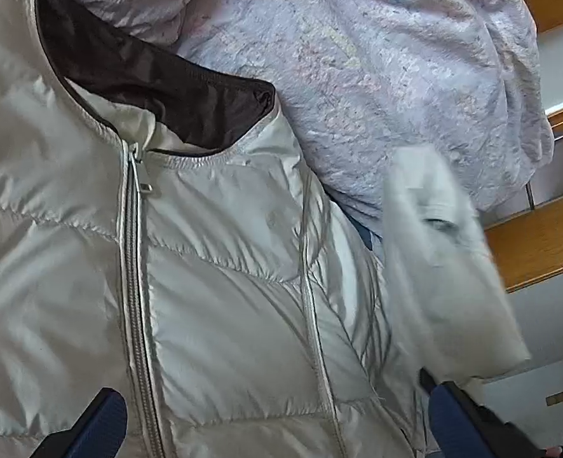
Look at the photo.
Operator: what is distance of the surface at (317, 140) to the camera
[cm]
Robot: 35.8
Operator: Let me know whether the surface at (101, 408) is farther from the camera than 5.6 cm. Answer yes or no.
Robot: yes
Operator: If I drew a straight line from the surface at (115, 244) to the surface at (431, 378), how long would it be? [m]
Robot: 0.194
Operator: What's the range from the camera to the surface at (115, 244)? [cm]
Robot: 17.4
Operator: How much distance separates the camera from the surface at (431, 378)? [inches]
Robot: 8.4
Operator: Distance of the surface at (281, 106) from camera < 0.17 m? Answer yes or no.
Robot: no
